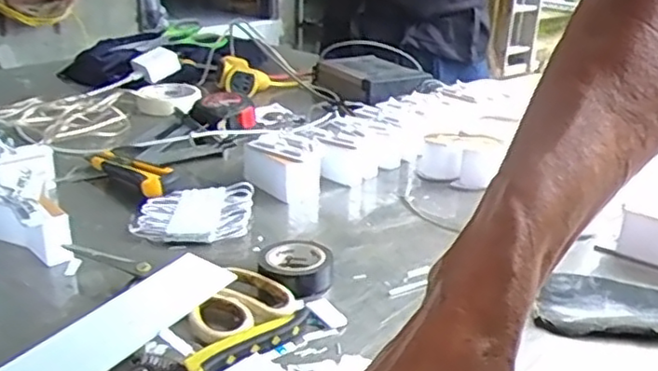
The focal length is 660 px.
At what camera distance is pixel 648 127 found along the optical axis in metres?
0.32

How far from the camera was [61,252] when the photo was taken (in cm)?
53.6

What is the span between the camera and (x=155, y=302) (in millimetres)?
465

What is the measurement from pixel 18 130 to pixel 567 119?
2.293 ft

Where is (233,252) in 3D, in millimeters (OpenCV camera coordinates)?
(-85, 60, 591)

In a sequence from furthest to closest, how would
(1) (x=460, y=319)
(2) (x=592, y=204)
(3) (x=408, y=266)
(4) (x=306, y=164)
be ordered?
1. (4) (x=306, y=164)
2. (3) (x=408, y=266)
3. (2) (x=592, y=204)
4. (1) (x=460, y=319)

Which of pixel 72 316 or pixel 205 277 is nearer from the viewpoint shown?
pixel 205 277

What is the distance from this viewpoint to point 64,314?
549mm

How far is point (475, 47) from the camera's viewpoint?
4.237 ft

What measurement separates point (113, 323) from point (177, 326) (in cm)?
4.3

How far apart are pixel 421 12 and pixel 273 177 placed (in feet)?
1.86

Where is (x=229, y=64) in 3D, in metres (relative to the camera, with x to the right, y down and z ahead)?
(-0.158, -0.192, 1.051)

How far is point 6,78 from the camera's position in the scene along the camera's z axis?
42.43 inches

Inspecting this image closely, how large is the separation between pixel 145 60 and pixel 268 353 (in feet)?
2.35

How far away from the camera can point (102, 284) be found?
21.82 inches

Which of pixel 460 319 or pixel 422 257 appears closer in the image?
pixel 460 319

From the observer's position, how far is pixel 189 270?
502mm

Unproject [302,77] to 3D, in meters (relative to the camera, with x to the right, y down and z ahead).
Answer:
(-0.046, -0.185, 1.135)

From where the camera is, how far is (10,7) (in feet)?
7.22

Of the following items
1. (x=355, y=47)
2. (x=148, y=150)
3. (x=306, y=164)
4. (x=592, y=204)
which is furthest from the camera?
(x=355, y=47)

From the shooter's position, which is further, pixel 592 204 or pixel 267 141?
pixel 267 141

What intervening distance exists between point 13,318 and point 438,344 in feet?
1.28

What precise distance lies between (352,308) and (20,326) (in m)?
0.27
